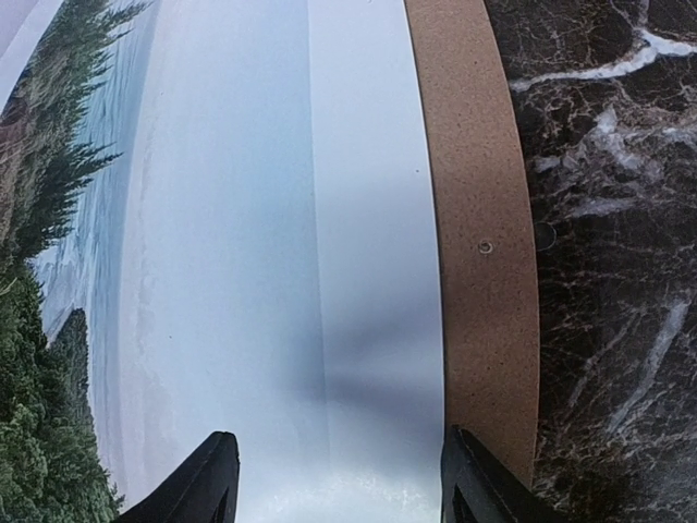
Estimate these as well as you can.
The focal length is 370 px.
Check whether the distance from the camera to the board strip at (x=479, y=218) is below 0.05 m. Yes or no?
No

The point at (x=528, y=354) and the point at (x=252, y=306): which of them is farther from the lens?
point at (x=252, y=306)

Depth estimate for the small rivet at (x=487, y=246), please. Report lengths in m. A rough figure will do. Digits only.
0.10

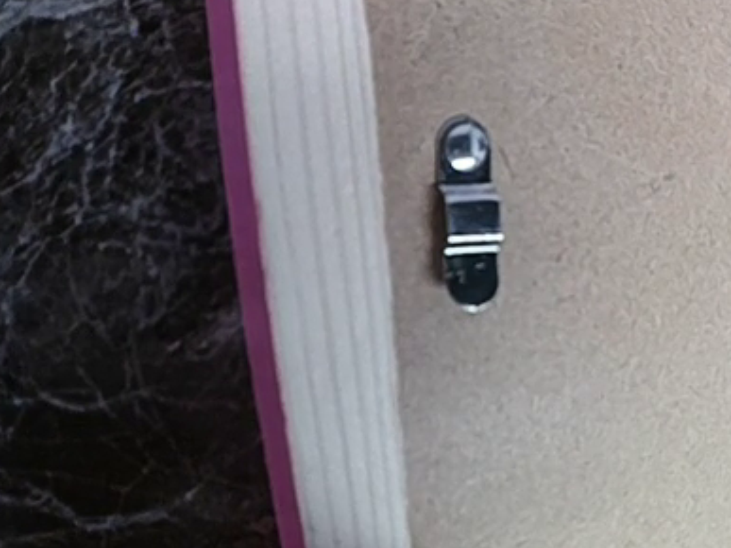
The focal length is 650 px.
Check whether the distance from the camera to the point at (x=80, y=369) is below 0.1 m. Yes or no?
Yes

The board at (x=667, y=392) and the silver clip at (x=469, y=212): which of them is farther from the lens?
board

Depth estimate for the point at (x=503, y=520), please. Report lengths in m. A rough figure will do. Digits only.
0.10

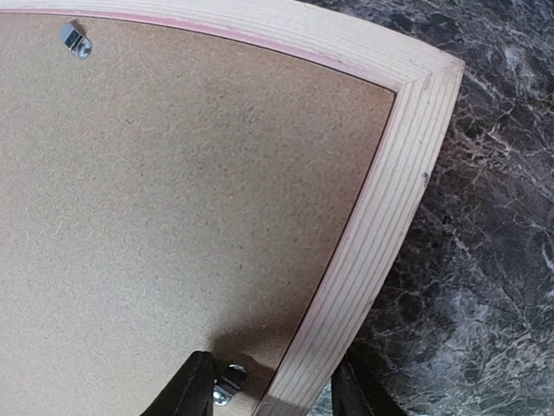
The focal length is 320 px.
Check whether the distance from the camera to the board at (x=169, y=213) is below 0.04 m. Yes or no?
No

Depth estimate for the rail at (x=382, y=213), please. Report lengths in m. A rough figure will do. Digits only.
0.09

